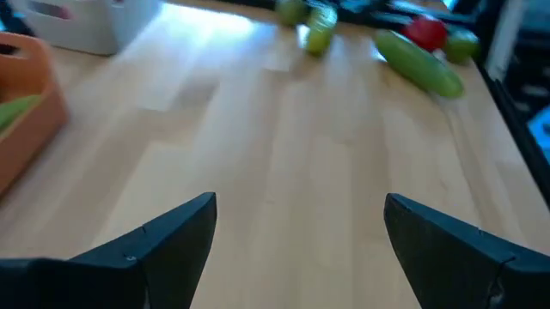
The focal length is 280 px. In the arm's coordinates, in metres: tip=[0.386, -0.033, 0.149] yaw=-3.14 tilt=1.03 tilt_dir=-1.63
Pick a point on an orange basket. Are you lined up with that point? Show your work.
Orange basket: pixel (27, 75)
Where the gripper would land if it went straight down: (271, 299)
Error right in the image ≈ -0.292 m
Error up in the image ≈ 0.220 m
Image right, in the arm's axes = (cos(yaw), sin(yaw)) = (cos(-3.14), sin(-3.14)) = (-1.000, -0.002)
Image up, in the arm's axes = (-sin(yaw), cos(yaw)) = (0.002, -1.000)
Move = error right × image right + error up × image up = -0.292 × (-1.000, -0.002) + 0.220 × (0.002, -1.000) = (0.292, -0.219) m
New position = tip + move = (0.386, -0.033) + (0.292, -0.219) = (0.678, -0.252) m
Distance to move = √(0.292² + (-0.219)²) = 0.365 m
Lined up (within 0.02 m)? 0.365 ≥ 0.02, so no
